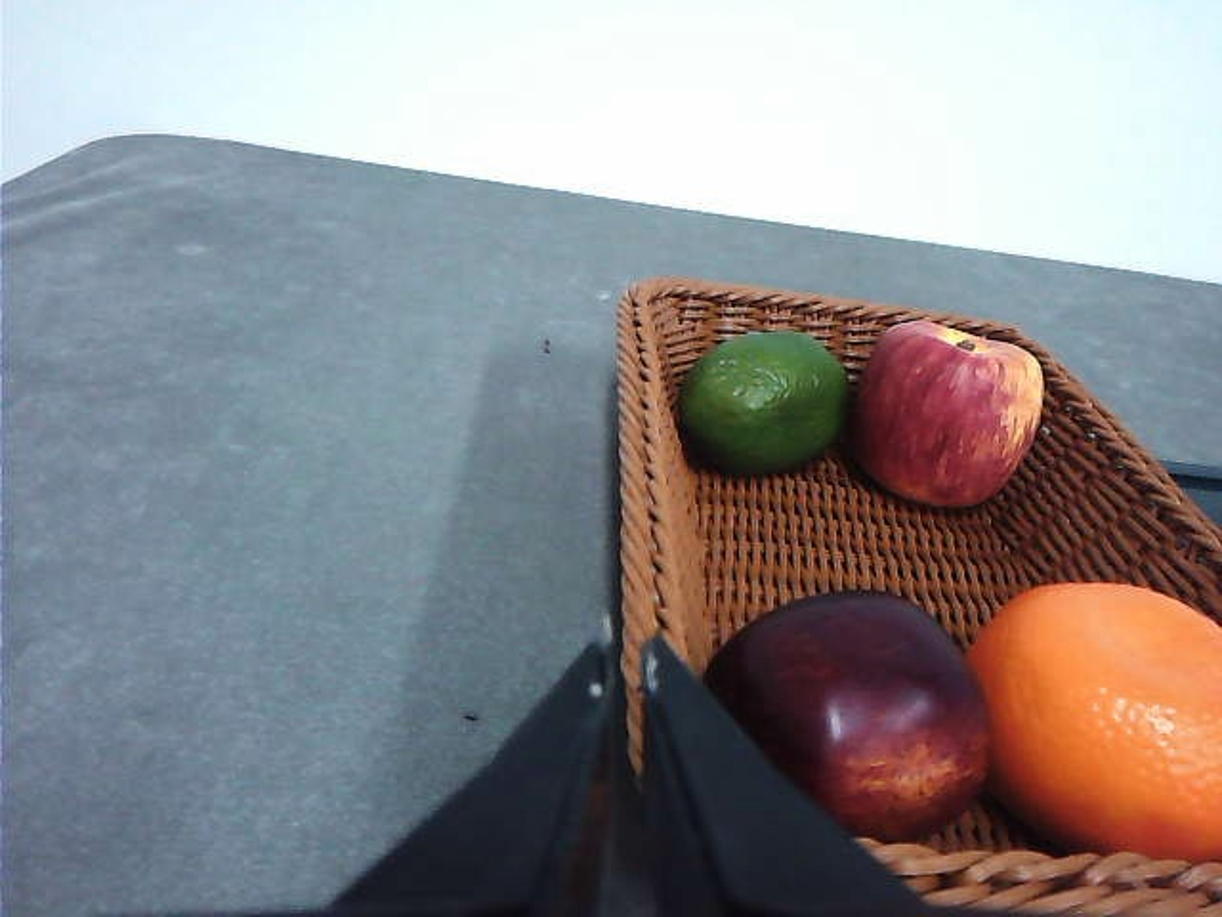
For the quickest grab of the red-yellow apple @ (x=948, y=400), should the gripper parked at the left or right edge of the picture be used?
right
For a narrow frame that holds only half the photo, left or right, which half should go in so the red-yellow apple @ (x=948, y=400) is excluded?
left
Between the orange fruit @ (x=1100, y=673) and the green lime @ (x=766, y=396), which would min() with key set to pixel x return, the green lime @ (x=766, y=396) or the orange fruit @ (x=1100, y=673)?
the green lime
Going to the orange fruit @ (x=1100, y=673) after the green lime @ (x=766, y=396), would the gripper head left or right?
right
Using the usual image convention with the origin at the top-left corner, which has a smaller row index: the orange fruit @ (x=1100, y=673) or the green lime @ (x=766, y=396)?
the green lime
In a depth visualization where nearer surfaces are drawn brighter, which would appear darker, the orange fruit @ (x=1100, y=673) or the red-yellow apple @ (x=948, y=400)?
the red-yellow apple
